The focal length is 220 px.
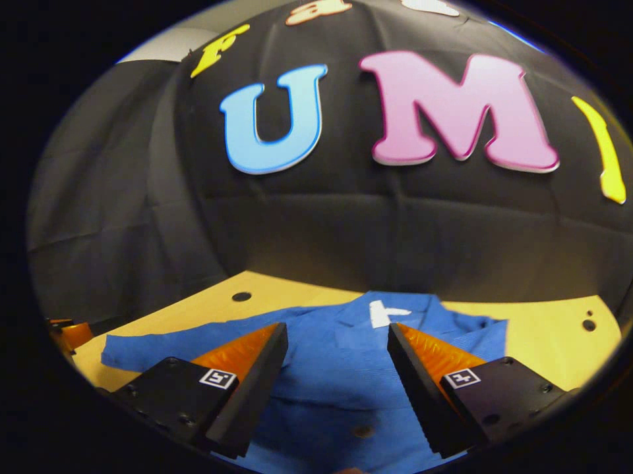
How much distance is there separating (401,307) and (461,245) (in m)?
0.18

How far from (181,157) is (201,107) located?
0.20 metres

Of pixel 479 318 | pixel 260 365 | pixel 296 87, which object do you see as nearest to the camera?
pixel 260 365

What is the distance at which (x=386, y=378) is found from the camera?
189mm

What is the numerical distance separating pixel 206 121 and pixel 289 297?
0.63 meters

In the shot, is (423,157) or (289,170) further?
(289,170)

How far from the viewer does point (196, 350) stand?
0.27m

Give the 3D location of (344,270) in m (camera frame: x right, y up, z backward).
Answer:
(0.064, -0.089, -0.478)

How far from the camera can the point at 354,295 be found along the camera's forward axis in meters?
0.46

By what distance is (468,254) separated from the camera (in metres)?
0.33

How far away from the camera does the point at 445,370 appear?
6.8 cm

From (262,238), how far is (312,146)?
306mm

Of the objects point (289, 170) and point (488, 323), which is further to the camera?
point (289, 170)

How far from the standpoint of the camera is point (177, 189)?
60.8cm

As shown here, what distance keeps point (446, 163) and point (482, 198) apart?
0.10 metres

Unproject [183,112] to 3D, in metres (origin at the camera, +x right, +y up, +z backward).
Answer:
(-0.473, 0.488, -0.493)

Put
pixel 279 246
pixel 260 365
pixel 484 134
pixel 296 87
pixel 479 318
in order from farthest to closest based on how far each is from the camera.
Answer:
pixel 279 246 → pixel 296 87 → pixel 479 318 → pixel 484 134 → pixel 260 365

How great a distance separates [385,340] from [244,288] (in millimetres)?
402

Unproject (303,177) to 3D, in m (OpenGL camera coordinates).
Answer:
(-0.029, 0.146, -0.440)

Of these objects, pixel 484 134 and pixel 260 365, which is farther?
pixel 484 134

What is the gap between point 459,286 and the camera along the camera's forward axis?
13.85 inches

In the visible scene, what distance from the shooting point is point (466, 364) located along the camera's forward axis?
67 millimetres

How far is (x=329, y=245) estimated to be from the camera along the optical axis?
1.549ft
